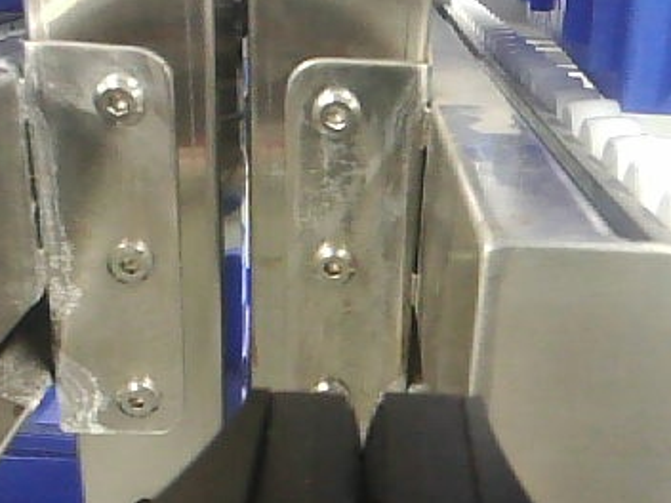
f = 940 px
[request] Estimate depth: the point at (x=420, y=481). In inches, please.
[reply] 3.6 inches or so.
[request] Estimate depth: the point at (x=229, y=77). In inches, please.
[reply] 10.6 inches or so.
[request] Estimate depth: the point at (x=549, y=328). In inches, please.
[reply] 6.5 inches or so.
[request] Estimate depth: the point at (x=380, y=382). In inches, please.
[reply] 11.8 inches or so.
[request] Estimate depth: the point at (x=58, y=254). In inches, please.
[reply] 10.7 inches or so.
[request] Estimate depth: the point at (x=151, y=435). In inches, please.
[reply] 11.9 inches or so.
